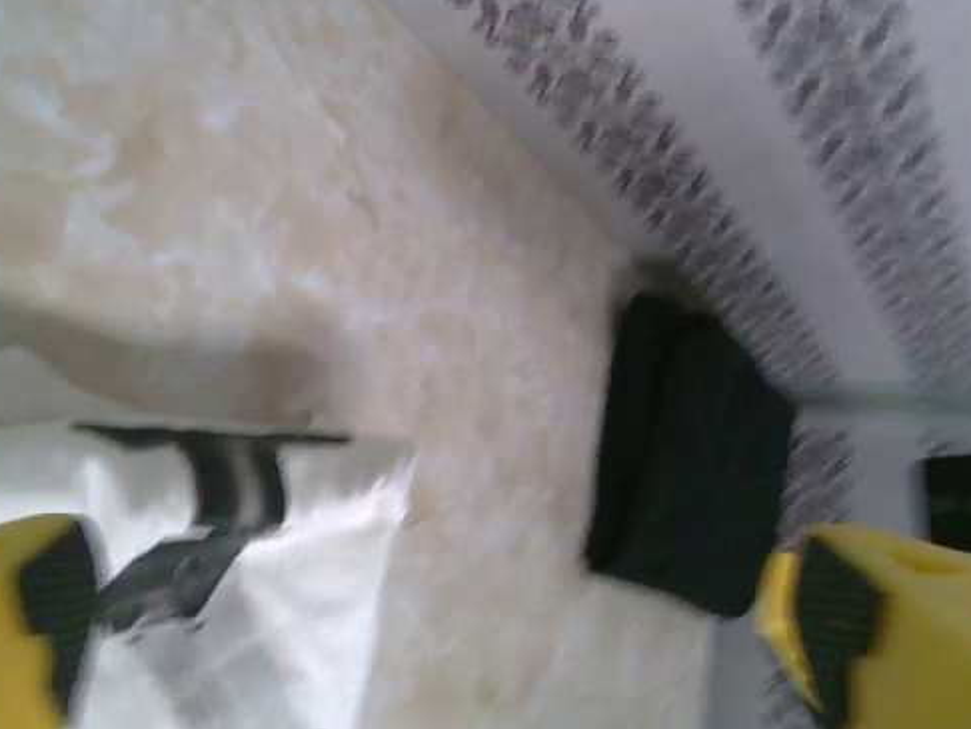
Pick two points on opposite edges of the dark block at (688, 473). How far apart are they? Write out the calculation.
True span: about 22.4 cm
Opposite edges: (669, 594), (713, 316)
Span in pixels = sqrt((713 - 669)^2 + (594 - 316)^2) = 281 px
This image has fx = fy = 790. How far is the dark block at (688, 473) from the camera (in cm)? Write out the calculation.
Distance = focal length * true span / span in pixels = 790 * 22.4 / 281 = 63.0 cm
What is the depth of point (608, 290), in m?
0.63
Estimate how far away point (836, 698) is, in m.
0.09
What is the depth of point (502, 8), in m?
0.42
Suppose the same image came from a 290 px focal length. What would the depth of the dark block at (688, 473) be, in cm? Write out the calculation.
Distance = focal length * true span / span in pixels = 290 * 22.4 / 281 = 23.1 cm
